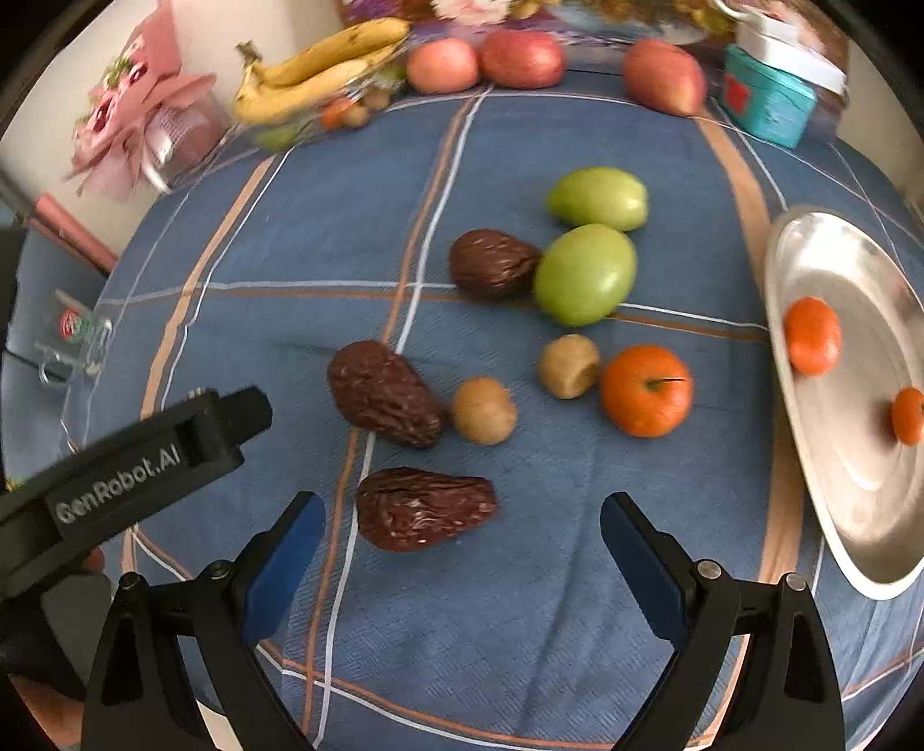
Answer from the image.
If you pull the orange at (646, 384) toward the centre of the photo, on which side of it are you, right or left?
=> left
If the image is covered over from the top downward, is the orange at (646, 384) hidden before the wrinkled brown date at (405, 509)?
=> yes
The orange at (646, 384) would end up on which side, left or right, if the picture were turned through 360°?
=> right
Trimming the picture strip by strip from its top, does the orange at (646, 384) survive longer than the wrinkled brown date at (405, 509)?
=> no
